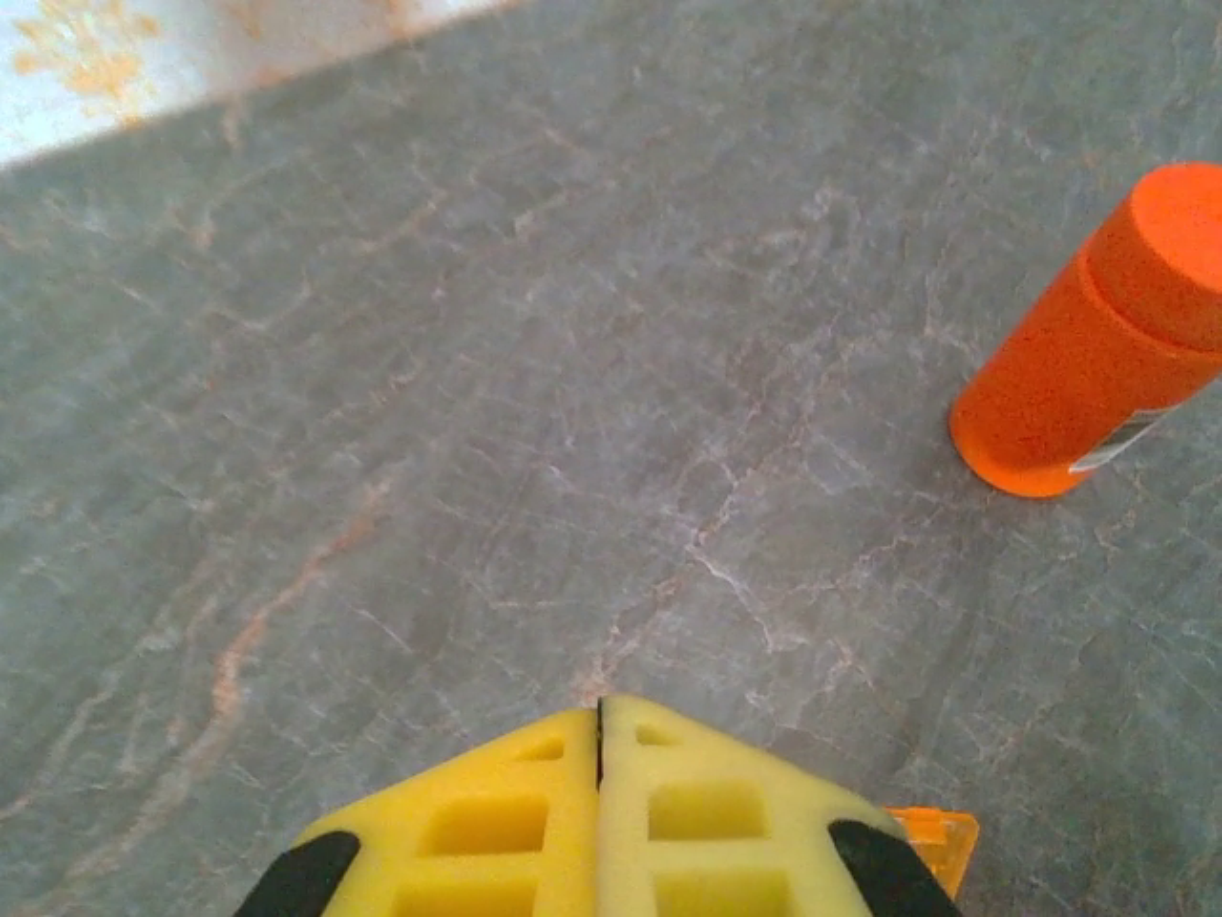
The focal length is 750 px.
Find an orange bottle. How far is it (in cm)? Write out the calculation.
Location: (1117, 342)
Opposite edges: (1052, 281), (1190, 394)
Size in the image = √((1190 − 1052)² + (394 − 281)²) = 178 px
Real size ≈ 4.9 cm
Distance from the camera = focal length × real size ÷ size in the image = 750 × 4.9 ÷ 178 = 20.6 cm
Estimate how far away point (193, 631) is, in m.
0.240
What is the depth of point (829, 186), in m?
0.356
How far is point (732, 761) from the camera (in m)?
0.071
